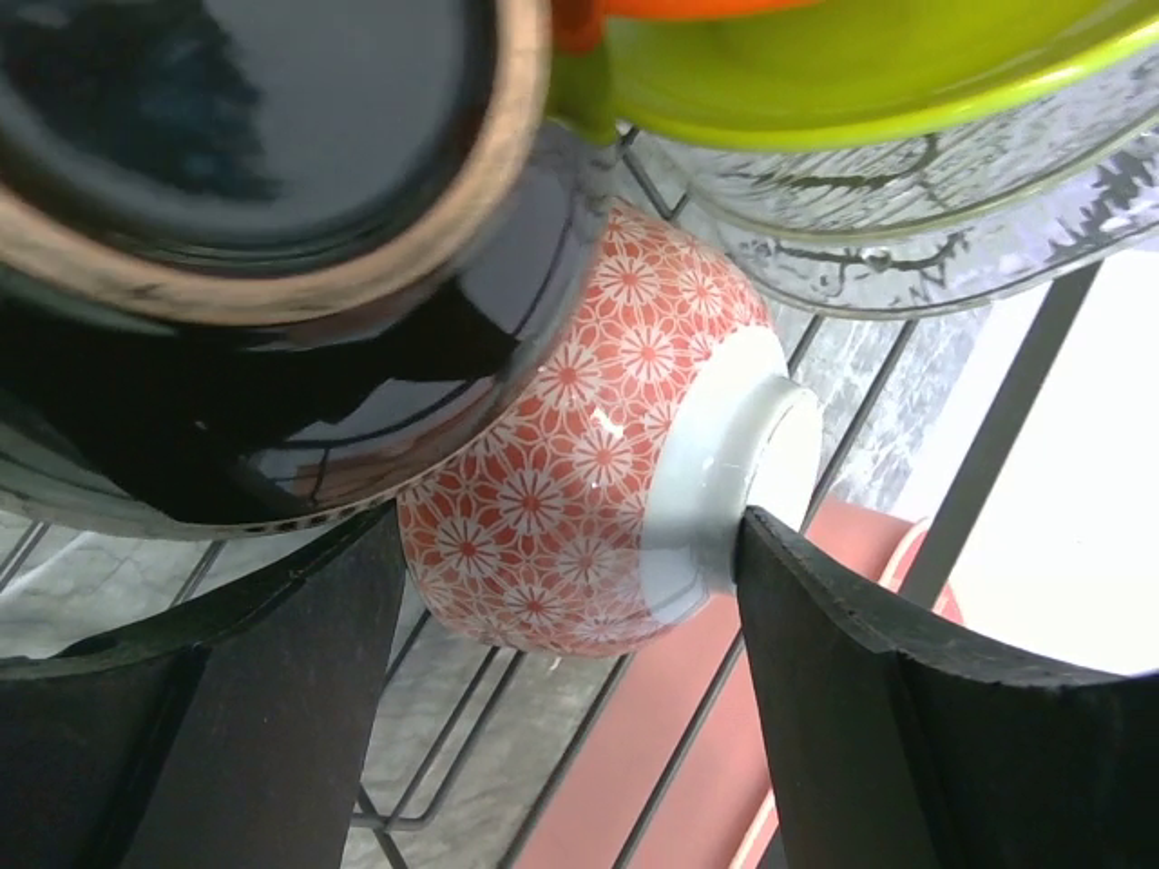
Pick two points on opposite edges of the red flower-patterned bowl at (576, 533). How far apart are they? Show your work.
Physical size ≈ 8.8 cm
Opposite edges: (499, 644), (758, 297)
Size in pixels = √((758 − 499)² + (644 − 297)²) = 433 px
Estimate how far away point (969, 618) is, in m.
0.466
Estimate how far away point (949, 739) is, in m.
0.059
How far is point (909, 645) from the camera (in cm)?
7.6
